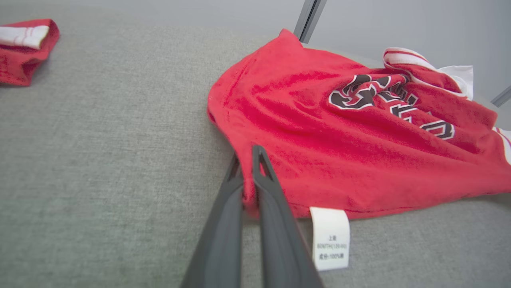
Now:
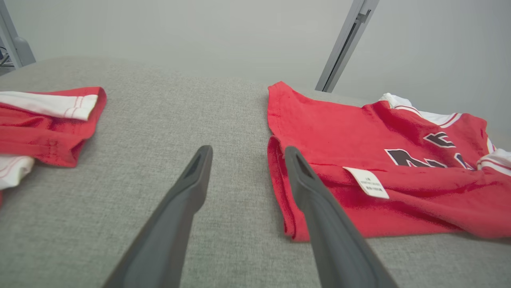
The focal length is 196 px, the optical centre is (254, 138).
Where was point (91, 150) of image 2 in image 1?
[45, 73]
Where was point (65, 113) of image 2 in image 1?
[15, 40]
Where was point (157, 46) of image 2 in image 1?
out of view
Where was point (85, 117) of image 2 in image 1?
[36, 45]
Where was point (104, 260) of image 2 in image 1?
[59, 152]
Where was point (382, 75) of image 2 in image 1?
[354, 30]
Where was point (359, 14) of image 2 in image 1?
out of view
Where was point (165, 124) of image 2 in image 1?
[120, 53]
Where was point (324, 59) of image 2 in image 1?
[297, 13]
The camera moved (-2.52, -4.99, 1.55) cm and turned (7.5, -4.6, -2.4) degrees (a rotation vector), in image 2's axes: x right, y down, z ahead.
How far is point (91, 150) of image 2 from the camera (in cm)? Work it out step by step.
Same point in image 1: (45, 73)
Lens distortion: too large to triangulate
Depth ~ 16.0 cm
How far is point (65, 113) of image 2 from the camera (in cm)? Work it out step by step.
Same point in image 1: (15, 40)
Lens distortion: too large to triangulate
Depth ~ 16.6 cm
